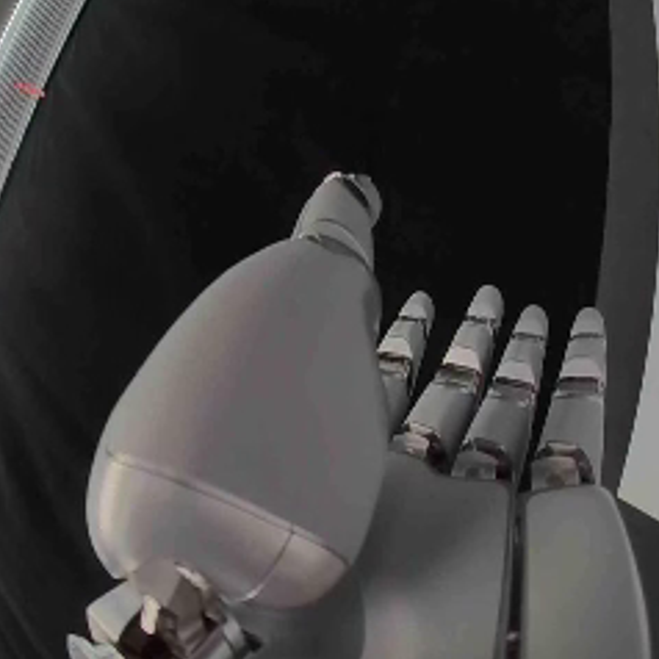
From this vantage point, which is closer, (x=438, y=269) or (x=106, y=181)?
(x=438, y=269)

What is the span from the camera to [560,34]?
0.613 metres

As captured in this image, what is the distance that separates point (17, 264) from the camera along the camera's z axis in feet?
3.011

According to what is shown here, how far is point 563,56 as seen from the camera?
0.612 meters

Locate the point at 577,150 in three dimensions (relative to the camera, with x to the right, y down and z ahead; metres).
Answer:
(0.484, -0.251, 0.608)

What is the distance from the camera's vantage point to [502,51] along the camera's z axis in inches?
25.40

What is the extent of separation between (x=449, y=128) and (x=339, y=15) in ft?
1.122

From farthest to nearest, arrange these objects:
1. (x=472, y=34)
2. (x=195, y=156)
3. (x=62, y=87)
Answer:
(x=62, y=87), (x=195, y=156), (x=472, y=34)

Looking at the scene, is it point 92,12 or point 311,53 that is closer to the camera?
point 311,53

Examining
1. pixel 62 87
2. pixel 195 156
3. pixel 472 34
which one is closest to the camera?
pixel 472 34

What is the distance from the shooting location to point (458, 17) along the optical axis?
2.190 feet

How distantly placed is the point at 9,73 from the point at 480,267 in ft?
4.829

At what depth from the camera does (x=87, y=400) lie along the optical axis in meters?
0.812

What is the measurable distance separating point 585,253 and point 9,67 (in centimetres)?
166.0

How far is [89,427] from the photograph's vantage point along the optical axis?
80.3 centimetres

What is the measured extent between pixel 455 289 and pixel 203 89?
26.84 inches

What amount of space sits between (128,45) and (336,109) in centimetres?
70.5

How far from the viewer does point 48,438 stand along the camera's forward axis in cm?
83.1

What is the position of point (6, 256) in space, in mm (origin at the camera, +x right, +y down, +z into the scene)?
(-1025, -131, 938)

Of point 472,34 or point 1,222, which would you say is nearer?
point 472,34

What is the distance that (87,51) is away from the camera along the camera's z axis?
0.940 metres

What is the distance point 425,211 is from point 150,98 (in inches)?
28.97

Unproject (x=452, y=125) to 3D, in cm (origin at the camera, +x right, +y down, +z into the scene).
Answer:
(24.4, -30.7, 66.8)
